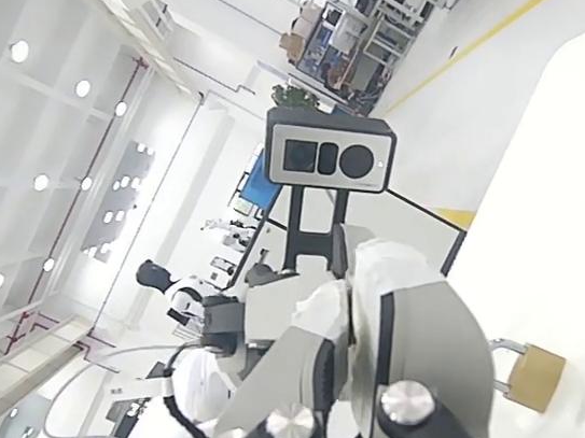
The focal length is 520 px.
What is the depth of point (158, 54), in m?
5.849
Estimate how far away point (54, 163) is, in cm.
559.2
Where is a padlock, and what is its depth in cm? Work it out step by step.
Location: (533, 377)
Edge pixels: (510, 400), (532, 345)
Size in the image = √((532 − 510)² + (400 − 345)²) = 59 px
True size ≈ 4.4 cm
Depth = focal length × true size ÷ size in the image = 520 × 4.4 ÷ 59 = 38.8 cm
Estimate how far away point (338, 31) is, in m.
5.808
